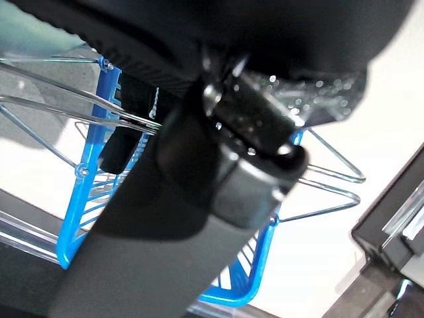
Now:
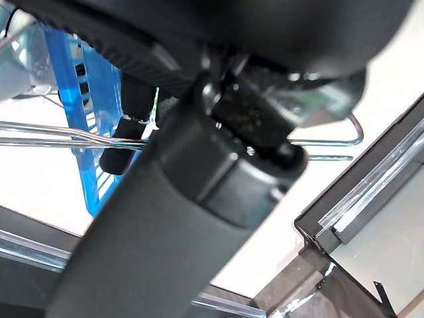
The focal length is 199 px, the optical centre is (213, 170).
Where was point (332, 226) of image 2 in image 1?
[401, 233]
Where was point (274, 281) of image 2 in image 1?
[334, 308]
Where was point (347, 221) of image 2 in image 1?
[418, 226]
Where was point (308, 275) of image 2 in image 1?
[377, 299]
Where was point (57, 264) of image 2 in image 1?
hidden
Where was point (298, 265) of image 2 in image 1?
[362, 287]
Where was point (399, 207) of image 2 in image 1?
out of view
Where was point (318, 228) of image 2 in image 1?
[384, 237]
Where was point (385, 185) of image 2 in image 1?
out of view
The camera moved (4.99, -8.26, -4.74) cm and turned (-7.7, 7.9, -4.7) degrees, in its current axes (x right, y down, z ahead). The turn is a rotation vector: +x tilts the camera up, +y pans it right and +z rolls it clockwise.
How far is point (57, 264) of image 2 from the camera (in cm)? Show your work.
In image 1: hidden, so can't triangulate
Depth by eye ≈ 50.3 cm
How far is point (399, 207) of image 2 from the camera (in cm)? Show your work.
In image 1: out of view, so can't triangulate
Depth by eye ≈ 113.0 cm
